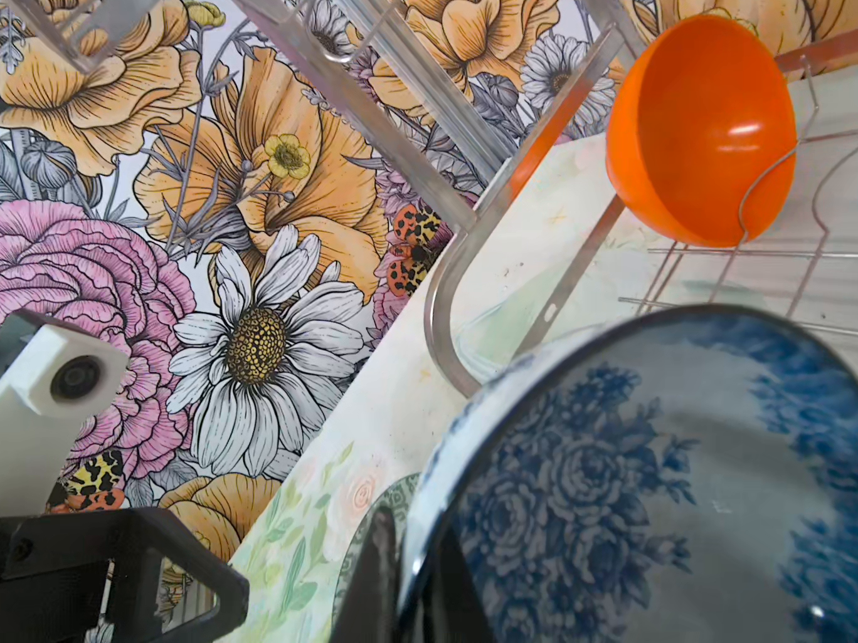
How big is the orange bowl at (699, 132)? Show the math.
Real size ~ 11.3 cm
Edge pixels: (645, 223), (753, 35)
Size in the image = sqrt((753 - 645)**2 + (223 - 35)**2) = 217 px
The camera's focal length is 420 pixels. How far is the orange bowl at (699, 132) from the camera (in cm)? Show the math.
Depth = focal length * real size / size in the image = 420 * 11.3 / 217 = 21.9 cm
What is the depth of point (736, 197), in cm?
23.3
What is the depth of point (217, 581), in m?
0.183
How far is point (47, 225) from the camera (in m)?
0.497
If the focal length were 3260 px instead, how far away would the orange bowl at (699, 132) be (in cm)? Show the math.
Depth = focal length * real size / size in the image = 3260 * 11.3 / 217 = 169.8 cm
